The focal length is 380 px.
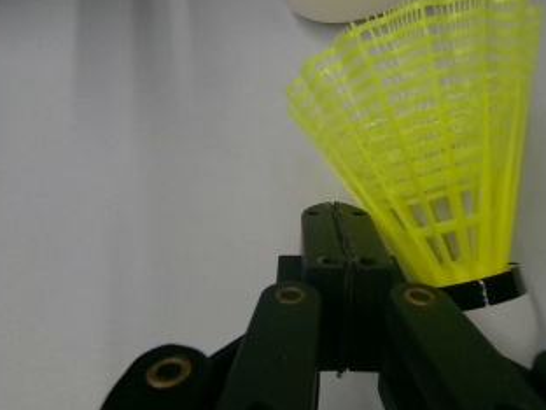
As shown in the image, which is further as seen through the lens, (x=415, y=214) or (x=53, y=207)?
(x=53, y=207)

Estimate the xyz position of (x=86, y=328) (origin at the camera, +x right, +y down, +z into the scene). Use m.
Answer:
(-0.063, 0.042, 0.132)

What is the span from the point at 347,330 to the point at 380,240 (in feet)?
0.067

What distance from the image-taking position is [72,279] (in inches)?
5.56

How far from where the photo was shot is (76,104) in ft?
0.584

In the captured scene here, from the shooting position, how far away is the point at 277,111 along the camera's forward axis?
0.147 meters

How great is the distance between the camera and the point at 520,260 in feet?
0.340

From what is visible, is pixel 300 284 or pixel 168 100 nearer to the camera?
pixel 300 284

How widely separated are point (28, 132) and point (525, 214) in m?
0.202

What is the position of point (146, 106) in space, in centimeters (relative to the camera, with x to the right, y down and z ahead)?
(-5.4, -4.2, 16.6)

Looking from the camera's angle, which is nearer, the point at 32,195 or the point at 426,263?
the point at 426,263

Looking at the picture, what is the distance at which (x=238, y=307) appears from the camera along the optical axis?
121 mm

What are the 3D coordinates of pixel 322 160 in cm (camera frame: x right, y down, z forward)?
(1.8, -1.6, 13.3)

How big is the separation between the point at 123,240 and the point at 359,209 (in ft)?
0.294

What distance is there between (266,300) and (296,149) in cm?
7.8

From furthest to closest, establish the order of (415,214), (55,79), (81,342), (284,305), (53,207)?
1. (55,79)
2. (53,207)
3. (81,342)
4. (415,214)
5. (284,305)

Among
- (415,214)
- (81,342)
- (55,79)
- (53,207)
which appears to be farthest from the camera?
(55,79)

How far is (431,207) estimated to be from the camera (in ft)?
0.291

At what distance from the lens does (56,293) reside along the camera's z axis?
0.141m

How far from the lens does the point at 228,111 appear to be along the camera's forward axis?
0.153 meters

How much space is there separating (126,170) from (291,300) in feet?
0.359

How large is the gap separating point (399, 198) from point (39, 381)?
13.0 centimetres

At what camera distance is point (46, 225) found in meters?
0.155
